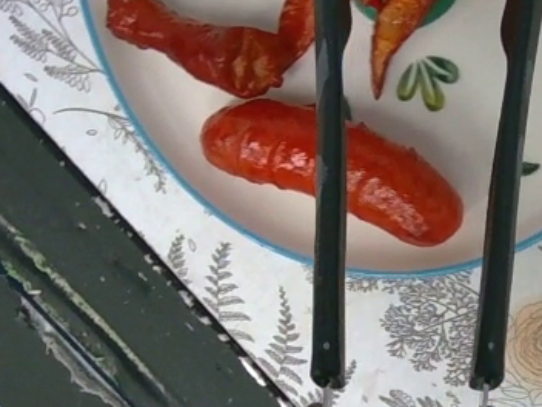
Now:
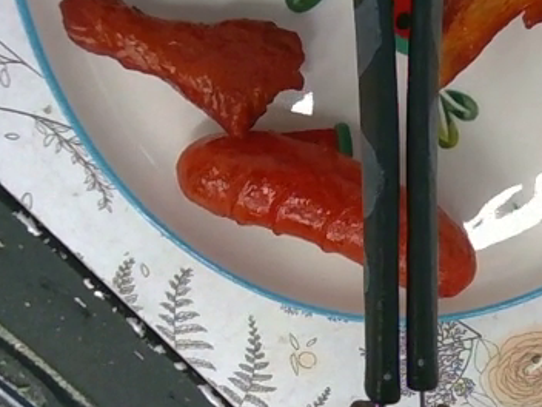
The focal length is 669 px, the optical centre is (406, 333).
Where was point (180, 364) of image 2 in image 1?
[223, 336]
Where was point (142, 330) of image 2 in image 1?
[191, 302]
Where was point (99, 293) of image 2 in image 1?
[157, 268]
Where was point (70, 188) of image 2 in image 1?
[133, 174]
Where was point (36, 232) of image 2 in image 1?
[109, 213]
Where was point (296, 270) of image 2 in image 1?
[304, 228]
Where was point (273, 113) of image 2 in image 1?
[282, 89]
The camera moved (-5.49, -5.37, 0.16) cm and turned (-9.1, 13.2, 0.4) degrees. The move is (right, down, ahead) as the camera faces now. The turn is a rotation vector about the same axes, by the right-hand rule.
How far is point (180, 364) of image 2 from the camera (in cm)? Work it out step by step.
In image 1: (223, 336)
Lens distortion: small
Without the rotation = (223, 336) rotated by (9.1, -13.2, -0.4) degrees = (38, 225)
Parallax in x = 38 − 180 = -142 px
Pixels from centre = 38 − 406 = -368 px
Depth = (focal length × move right − pixels from centre × move ahead) ÷ parallax = (669 × (-5.49) − (-368) × 0.16) ÷ (-142) = (-3672.81 − (-58.88)) ÷ (-142) = -3613.93 ÷ (-142) = 25.5 cm
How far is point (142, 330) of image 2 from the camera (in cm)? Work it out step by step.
In image 1: (191, 302)
Lens distortion: small
Without the rotation = (191, 302) rotated by (9.1, -13.2, -0.4) degrees = (-4, 186)
Parallax in x = -4 − 142 = -146 px
Pixels from centre = -4 − 406 = -410 px
Depth = (focal length × move right − pixels from centre × move ahead) ÷ parallax = (669 × (-5.49) − (-410) × 0.16) ÷ (-146) = (-3672.81 − (-65.6)) ÷ (-146) = -3607.21 ÷ (-146) = 24.7 cm
